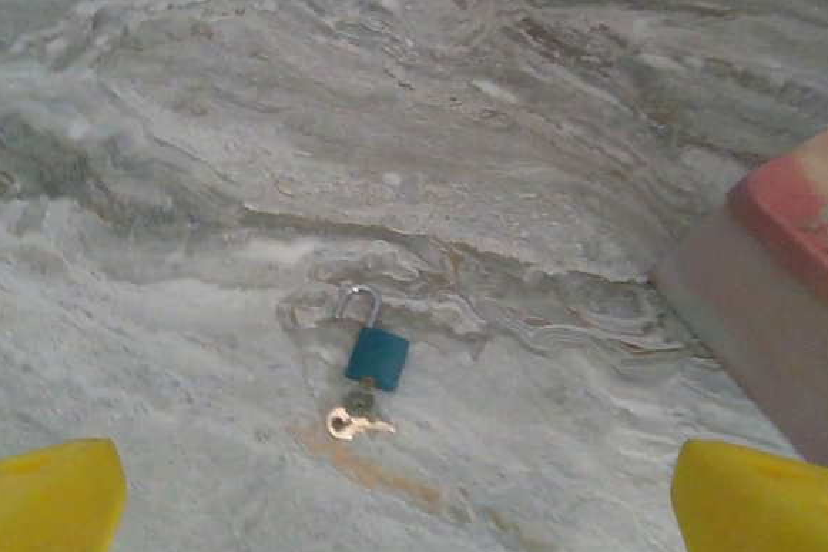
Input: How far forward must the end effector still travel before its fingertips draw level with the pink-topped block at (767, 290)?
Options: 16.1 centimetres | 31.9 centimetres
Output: 16.1 centimetres
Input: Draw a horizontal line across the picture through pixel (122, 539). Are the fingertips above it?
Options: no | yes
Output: yes
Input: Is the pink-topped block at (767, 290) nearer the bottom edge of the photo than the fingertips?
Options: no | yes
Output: no
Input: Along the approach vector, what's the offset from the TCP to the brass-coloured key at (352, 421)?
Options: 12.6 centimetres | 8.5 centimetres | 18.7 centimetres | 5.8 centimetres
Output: 12.6 centimetres
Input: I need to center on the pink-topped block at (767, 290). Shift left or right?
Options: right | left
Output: right
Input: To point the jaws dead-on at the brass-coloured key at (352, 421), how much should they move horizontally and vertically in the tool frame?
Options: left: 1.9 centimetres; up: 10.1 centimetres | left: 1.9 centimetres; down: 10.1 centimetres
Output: left: 1.9 centimetres; down: 10.1 centimetres
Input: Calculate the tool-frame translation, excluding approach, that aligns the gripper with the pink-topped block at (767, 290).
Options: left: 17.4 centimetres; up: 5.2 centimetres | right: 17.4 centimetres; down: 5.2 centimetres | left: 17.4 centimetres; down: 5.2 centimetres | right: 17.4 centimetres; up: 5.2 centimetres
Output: right: 17.4 centimetres; down: 5.2 centimetres
